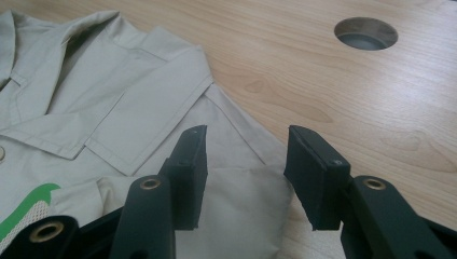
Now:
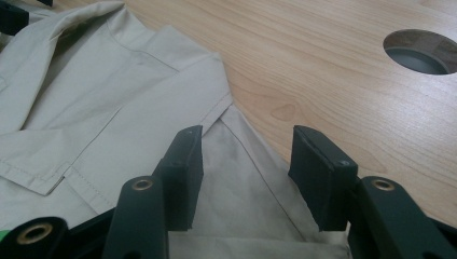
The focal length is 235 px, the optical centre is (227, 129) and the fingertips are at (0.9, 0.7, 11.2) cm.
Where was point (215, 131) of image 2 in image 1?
[200, 103]
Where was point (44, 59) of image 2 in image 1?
[58, 60]
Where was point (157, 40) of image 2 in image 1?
[150, 39]
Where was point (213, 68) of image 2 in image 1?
[197, 57]
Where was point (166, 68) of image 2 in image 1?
[158, 60]
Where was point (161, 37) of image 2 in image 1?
[152, 36]
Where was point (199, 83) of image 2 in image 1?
[186, 69]
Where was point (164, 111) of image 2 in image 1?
[159, 92]
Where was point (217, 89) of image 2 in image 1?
[200, 72]
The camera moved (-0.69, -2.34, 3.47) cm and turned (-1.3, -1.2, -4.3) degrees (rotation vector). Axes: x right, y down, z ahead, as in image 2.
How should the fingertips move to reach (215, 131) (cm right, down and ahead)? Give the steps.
Same point in image 1: (200, 103)
Lens distortion: small
Corrected for the turn = (200, 103) rotated by (1.3, 1.2, 4.3) degrees = (207, 96)
Parallax in y = 96 - 131 = -35 px
Pixels from centre = 96 - 129 = -33 px
Depth = (focal length * move down - pixels from centre * move ahead) / parallax = (235 * (-2.34) - (-33) * 3.47) / (-35) = (-549.9 - (-114.51)) / (-35) = -435.39 / (-35) = 12.4 cm
Right of the camera = (x - centre x) * depth / focal length = (215 - 227) * 12.4 / 235 = -0.6 cm
Down from the camera = (y - centre y) * depth / focal length = (131 - 129) * 12.4 / 235 = 0.1 cm
Offset = (right, down, depth) - fingertips = (-0.6, 0.1, 12.4) - (0.9, 0.7, 11.2) = (-1.5, -0.6, 1.2) cm
Is that point where the fingertips would close? maybe
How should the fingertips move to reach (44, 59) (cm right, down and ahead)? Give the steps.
Same point in image 1: (58, 60)
Lens distortion: small
Corrected for the turn = (58, 60) rotated by (1.3, 1.2, 4.3) degrees = (70, 43)
Parallax in x = 70 - 44 = 26 px
Pixels from centre = 70 - 227 = -157 px
Depth = (focal length * move right - pixels from centre * move ahead) / parallax = (235 * (-0.69) - (-157) * 3.47) / 26 = (-162.15 - (-544.79)) / 26 = 382.64 / 26 = 14.7 cm
Right of the camera ≈ -11.6 cm
Down from the camera ≈ -4.4 cm
Offset = (right, down, depth) - fingertips = (-11.6, -4.4, 14.7) - (0.9, 0.7, 11.2) = (-12.5, -5.1, 3.5) cm
Is that point where the fingertips would close? no
